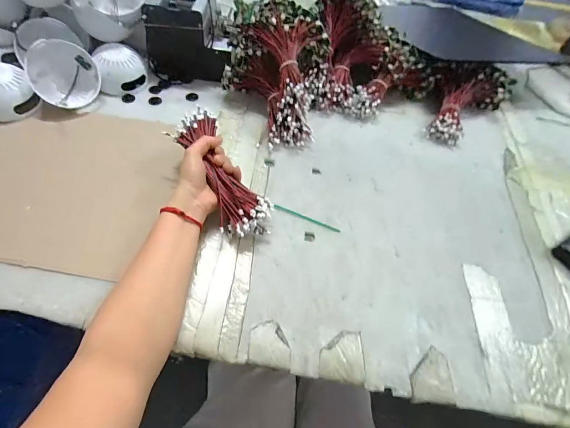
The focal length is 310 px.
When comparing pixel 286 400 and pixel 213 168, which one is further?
pixel 286 400

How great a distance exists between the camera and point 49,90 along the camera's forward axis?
1.759 ft

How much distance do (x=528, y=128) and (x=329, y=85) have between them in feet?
1.459

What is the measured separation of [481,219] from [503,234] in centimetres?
4.1

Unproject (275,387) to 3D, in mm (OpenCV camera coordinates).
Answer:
(-19, 326, 582)

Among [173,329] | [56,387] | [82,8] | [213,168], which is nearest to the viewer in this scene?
[56,387]

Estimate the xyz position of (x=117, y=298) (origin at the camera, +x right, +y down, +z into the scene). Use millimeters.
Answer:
(-193, 97, 344)

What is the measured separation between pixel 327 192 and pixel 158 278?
324 millimetres

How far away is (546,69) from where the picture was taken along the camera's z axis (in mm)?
858

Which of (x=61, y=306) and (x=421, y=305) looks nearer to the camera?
(x=61, y=306)

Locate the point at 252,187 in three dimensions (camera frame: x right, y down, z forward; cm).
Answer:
(-5.8, -4.6, 53.1)

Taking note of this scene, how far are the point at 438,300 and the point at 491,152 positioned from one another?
0.367 meters

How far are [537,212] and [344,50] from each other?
47.6 centimetres

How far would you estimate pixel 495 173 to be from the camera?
0.637 metres

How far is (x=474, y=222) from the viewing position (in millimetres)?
566

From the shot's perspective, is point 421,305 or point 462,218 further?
point 462,218

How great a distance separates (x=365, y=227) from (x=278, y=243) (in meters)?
0.152

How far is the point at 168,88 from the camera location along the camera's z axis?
25.02 inches

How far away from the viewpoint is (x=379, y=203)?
562 mm

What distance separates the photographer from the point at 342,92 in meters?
0.653

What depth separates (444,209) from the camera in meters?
0.575

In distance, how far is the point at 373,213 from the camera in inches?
21.60

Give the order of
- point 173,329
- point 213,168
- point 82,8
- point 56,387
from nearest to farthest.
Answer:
point 56,387
point 173,329
point 213,168
point 82,8
